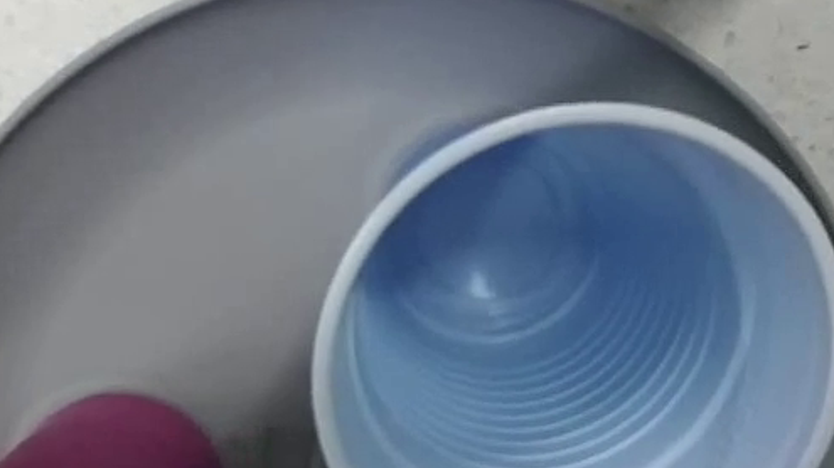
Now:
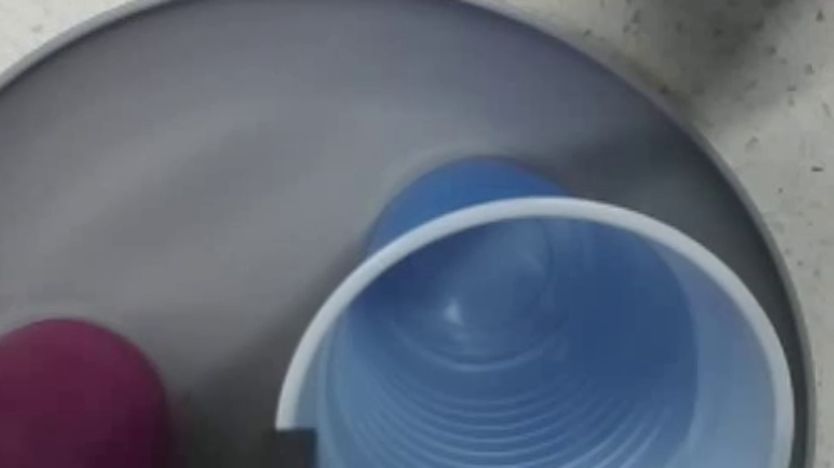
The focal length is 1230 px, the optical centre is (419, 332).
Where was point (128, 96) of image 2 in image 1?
[99, 155]
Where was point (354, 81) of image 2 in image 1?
[316, 81]
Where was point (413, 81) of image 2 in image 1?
[375, 65]
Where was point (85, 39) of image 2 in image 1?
[41, 108]
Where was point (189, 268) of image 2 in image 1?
[203, 312]
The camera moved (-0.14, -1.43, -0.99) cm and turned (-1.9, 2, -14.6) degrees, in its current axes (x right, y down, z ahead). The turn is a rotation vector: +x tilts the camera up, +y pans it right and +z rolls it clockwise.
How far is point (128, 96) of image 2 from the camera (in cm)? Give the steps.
In image 1: (99, 155)
Lens distortion: small
With the camera's turn undone = (99, 155) rotated by (1.9, -2, 14.6) degrees = (112, 30)
Parallax in y = 30 - 96 = -66 px
Pixels from centre = 30 - 332 = -302 px
Depth = (focal length * move down - pixels from centre * move ahead) / parallax = (1230 * (-1.43) - (-302) * (-0.99)) / (-66) = (-1758.9 - 298.98) / (-66) = -2057.88 / (-66) = 31.2 cm
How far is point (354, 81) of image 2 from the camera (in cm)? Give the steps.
In image 1: (316, 81)
Lens distortion: small
With the camera's turn undone = (316, 81) rotated by (1.9, -2, 14.6) degrees = (345, 14)
Parallax in y = 14 - 81 = -67 px
Pixels from centre = 14 - 332 = -318 px
Depth = (focal length * move down - pixels from centre * move ahead) / parallax = (1230 * (-1.43) - (-318) * (-0.99)) / (-67) = (-1758.9 - 314.82) / (-67) = -2073.72 / (-67) = 31.0 cm
